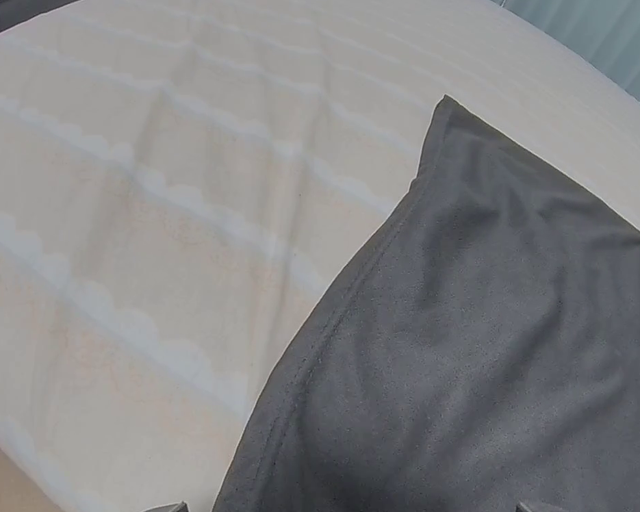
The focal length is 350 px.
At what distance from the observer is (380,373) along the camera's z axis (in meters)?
0.158

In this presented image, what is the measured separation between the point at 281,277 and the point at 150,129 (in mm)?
147

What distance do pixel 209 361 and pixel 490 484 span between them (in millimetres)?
144

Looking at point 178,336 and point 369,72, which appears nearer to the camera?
point 178,336

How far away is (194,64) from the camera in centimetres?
29.6

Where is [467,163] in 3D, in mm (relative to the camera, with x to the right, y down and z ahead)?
(115, -77, 272)

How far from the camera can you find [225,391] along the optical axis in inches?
5.58

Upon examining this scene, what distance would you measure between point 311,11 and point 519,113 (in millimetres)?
292

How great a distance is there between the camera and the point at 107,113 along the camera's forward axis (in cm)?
23.6

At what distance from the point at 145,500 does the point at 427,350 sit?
147 mm

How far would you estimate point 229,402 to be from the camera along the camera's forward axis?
0.139 metres

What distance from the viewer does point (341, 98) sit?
0.300 m

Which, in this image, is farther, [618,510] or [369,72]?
[369,72]

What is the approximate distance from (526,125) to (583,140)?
5.06 inches

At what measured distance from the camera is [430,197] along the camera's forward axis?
9.49 inches

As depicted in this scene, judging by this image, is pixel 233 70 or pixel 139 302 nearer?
pixel 139 302

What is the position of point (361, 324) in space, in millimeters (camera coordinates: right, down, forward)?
(20, 33, 172)

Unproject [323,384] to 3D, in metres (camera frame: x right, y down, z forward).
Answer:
(0.001, 0.056, 0.150)

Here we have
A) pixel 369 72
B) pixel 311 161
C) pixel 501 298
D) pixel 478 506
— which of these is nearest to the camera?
pixel 478 506

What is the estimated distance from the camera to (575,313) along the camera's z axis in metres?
0.210

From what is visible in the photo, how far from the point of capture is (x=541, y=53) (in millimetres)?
694

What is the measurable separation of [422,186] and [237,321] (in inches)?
6.30

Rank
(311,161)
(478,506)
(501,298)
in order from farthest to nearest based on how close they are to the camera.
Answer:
(311,161) → (501,298) → (478,506)
